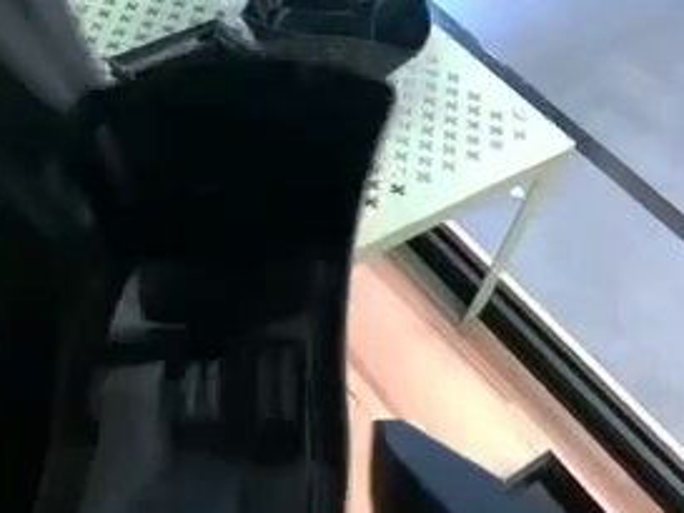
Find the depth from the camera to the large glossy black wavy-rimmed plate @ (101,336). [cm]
12.3 centimeters
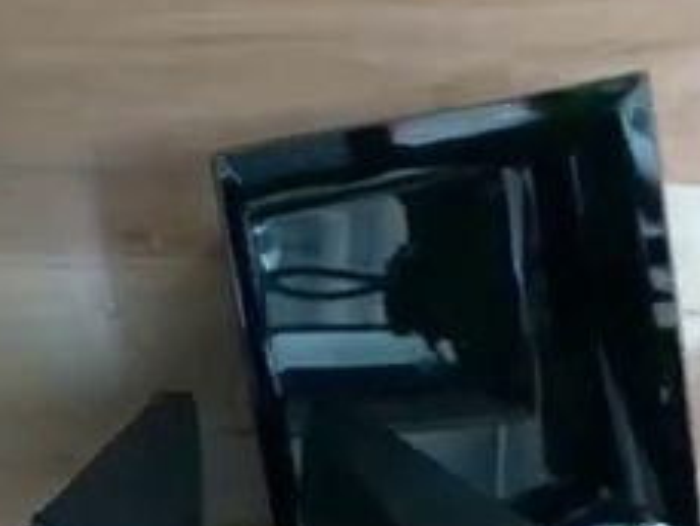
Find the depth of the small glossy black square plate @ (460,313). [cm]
11.8 centimeters
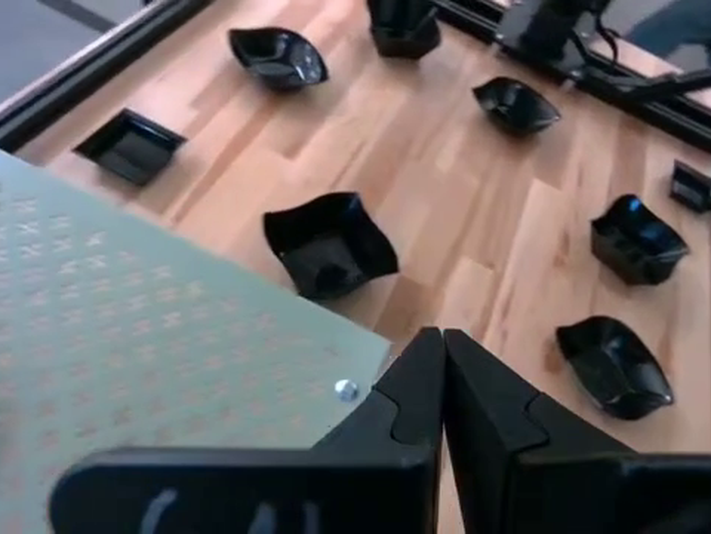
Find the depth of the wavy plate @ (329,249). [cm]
41.0 centimeters
